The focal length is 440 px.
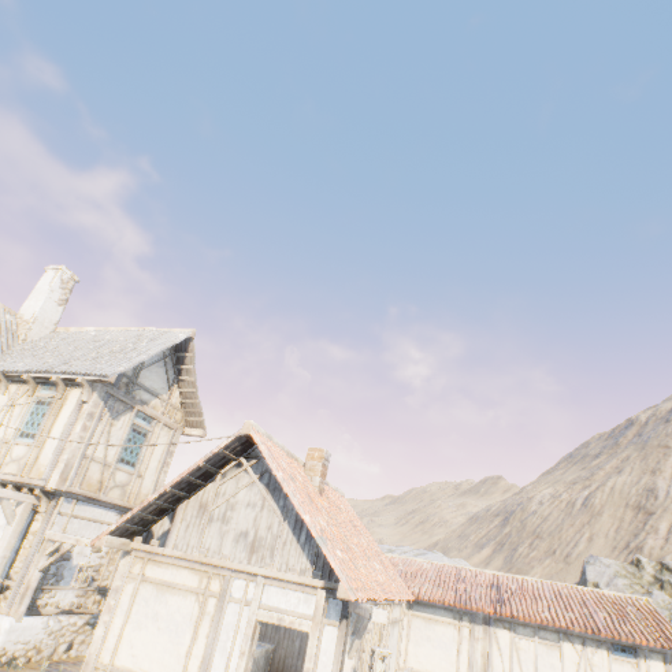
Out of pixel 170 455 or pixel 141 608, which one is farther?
pixel 170 455

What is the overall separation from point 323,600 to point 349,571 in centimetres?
77

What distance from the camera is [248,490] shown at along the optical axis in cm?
988

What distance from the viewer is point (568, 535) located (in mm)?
50881

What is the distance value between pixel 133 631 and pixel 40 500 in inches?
190

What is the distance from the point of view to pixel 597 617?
13983 millimetres

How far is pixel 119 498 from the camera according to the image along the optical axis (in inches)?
517

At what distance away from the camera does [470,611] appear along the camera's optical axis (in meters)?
14.9

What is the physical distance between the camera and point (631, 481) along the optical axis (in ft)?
185

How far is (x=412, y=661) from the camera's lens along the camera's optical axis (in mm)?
14562

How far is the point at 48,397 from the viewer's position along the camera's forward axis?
12.0 metres

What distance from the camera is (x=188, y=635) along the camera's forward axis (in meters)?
8.66

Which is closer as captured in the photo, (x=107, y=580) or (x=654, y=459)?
(x=107, y=580)

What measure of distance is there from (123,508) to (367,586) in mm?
8751

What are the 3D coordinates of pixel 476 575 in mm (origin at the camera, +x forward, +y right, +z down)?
(17263, 5868, 10041)

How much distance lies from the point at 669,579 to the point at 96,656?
87.7ft

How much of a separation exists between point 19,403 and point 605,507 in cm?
6272

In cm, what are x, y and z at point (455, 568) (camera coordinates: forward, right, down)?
(1796, 515, 1013)

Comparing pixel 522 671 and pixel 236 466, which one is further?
pixel 522 671

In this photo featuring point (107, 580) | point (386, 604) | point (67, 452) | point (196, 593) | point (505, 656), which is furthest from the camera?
point (505, 656)

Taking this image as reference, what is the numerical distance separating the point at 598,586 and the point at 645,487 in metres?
38.1

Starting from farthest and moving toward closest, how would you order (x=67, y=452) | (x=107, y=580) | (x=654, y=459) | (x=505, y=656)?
(x=654, y=459) > (x=505, y=656) > (x=107, y=580) > (x=67, y=452)

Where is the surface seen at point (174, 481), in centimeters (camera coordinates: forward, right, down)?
(958, -360, 330)
